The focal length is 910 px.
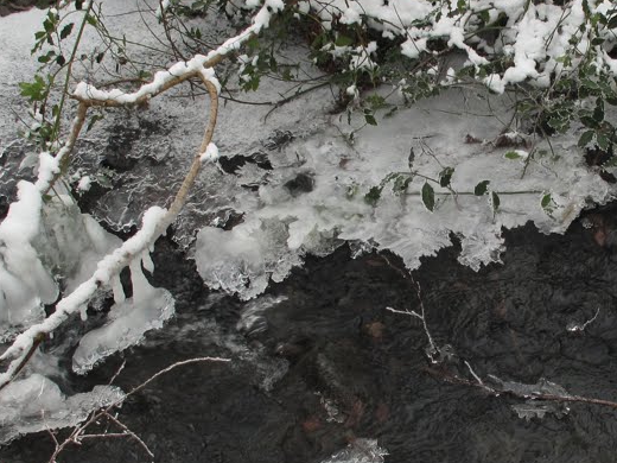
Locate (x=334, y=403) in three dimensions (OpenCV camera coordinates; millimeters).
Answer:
(103, 649, 3495)

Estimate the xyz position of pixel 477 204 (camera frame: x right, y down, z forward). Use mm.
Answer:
(769, -122, 4097)

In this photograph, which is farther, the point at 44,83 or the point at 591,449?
the point at 44,83

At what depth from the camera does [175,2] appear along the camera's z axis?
4.50m

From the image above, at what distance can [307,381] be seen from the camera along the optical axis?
11.7ft

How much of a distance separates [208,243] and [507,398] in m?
1.55

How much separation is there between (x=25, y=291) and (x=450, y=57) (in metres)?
2.20

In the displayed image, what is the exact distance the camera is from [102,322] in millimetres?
3944

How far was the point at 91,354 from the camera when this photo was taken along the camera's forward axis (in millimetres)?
3836

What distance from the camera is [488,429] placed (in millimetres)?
3309

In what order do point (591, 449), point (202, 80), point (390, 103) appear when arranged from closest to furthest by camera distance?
point (591, 449)
point (202, 80)
point (390, 103)

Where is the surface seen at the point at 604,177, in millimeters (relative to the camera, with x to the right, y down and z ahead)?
(1367, -251, 4079)

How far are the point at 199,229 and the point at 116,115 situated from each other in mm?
971

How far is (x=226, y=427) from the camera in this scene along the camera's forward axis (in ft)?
11.5

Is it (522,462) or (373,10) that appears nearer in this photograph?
(522,462)

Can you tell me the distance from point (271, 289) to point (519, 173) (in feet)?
4.10

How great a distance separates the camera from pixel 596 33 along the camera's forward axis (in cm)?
336

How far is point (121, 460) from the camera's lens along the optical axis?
346 cm

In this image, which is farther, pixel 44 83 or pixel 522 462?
pixel 44 83

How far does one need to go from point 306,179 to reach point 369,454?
1.51 meters

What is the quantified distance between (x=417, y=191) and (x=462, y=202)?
0.23 metres

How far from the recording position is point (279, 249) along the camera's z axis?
4.11 metres

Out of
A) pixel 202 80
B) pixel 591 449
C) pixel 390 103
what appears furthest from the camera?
pixel 390 103
